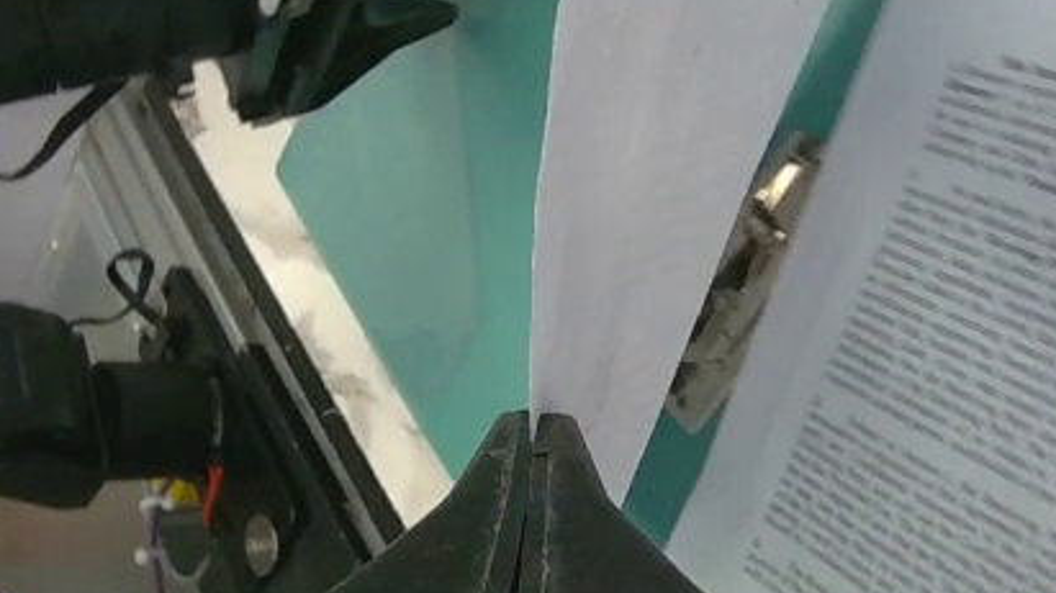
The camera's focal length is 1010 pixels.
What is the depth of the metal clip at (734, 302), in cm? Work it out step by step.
Actual size ≈ 10.0 cm
Edge pixels: (686, 426), (801, 135)
Apparent size = √((801 − 686)² + (426 − 135)²) = 313 px
Depth = focal length × actual size / apparent size = 1010 × 10.0 / 313 = 32.3 cm
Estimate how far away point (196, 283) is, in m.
0.586
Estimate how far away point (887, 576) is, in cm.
27.9
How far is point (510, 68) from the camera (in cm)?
40.3
